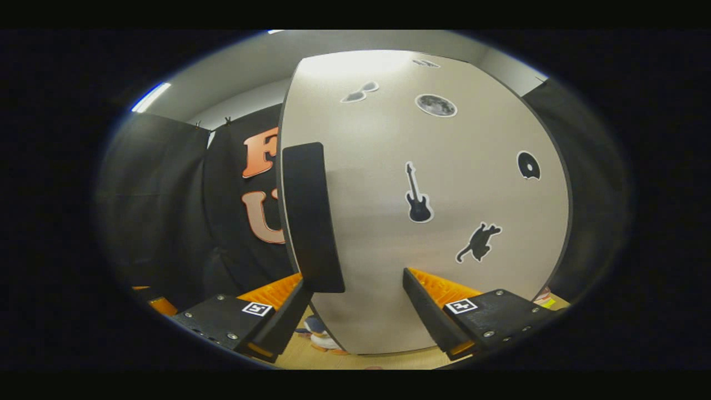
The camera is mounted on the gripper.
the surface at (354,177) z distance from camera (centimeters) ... 17
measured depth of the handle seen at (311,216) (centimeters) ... 12
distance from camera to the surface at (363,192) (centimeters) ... 16
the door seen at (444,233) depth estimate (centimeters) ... 16
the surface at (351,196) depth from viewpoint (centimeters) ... 16
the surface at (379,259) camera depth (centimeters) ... 16
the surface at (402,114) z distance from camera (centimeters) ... 17
